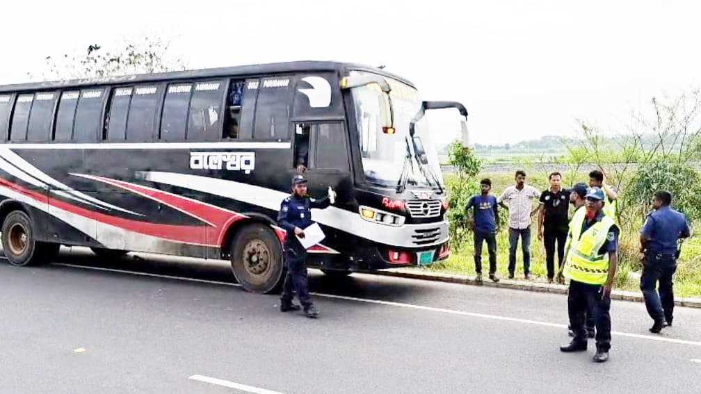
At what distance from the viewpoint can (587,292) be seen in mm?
6738

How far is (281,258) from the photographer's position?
9.65 meters

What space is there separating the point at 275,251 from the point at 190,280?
7.03ft

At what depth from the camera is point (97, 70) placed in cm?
2189

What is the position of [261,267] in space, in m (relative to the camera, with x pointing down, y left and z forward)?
(0.99, 1.25, 9.87)

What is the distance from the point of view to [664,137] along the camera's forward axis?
13.8 m

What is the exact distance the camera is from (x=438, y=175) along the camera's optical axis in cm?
1024

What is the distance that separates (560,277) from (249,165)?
498cm

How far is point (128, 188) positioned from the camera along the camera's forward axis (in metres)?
11.2

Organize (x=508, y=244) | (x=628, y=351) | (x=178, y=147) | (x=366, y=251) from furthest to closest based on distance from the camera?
(x=508, y=244) → (x=178, y=147) → (x=366, y=251) → (x=628, y=351)

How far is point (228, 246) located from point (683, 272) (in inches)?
293

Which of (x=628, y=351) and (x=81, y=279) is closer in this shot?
(x=628, y=351)

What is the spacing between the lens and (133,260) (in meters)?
13.5

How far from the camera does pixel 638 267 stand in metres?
11.9

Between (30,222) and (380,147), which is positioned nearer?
(380,147)

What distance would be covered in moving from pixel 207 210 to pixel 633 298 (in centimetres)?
614

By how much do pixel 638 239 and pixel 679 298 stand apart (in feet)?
10.1

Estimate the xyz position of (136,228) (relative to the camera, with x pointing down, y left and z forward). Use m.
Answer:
(0.49, 3.37, 11.15)

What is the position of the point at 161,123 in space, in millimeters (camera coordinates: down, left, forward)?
(-1140, 2920, 10930)

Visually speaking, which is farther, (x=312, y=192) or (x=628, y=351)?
(x=312, y=192)

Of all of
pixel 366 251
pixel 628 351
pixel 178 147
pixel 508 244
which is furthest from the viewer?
pixel 508 244

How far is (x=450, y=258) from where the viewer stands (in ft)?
42.1

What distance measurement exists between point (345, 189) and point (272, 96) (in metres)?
1.81
